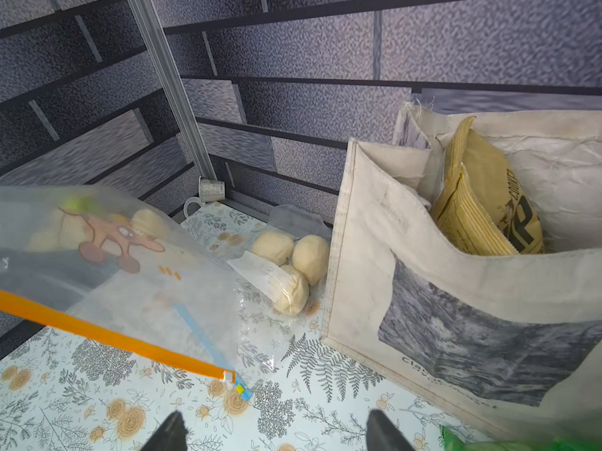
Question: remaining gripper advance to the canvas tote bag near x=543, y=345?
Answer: 13.0 centimeters.

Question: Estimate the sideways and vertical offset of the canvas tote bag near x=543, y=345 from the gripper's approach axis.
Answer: Right 22.7 centimeters and down 8.4 centimeters.

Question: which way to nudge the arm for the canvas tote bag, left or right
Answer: Right.

